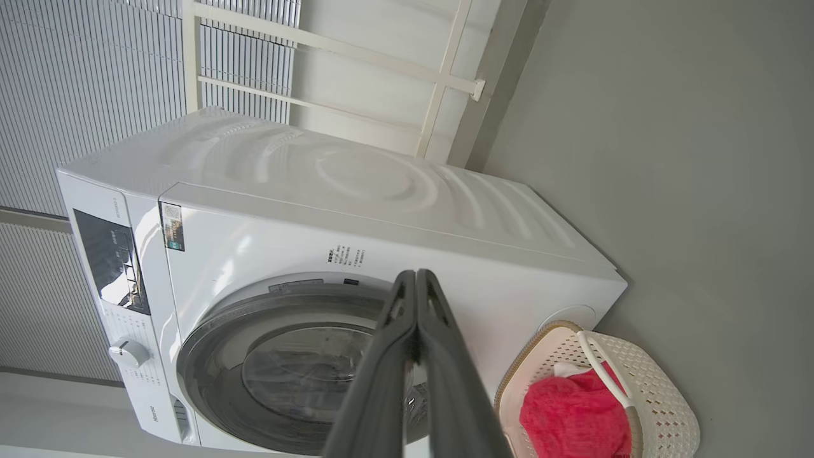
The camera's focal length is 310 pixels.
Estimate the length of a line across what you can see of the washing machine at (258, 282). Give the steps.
Physical size: about 89.9 cm
Endpoints: (107, 334), (531, 189)
Size in the image = sqrt((531 - 107)^2 + (334 - 189)^2) = 448 px
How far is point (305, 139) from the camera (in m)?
0.700
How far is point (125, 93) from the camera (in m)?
1.125
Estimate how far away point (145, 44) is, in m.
1.061
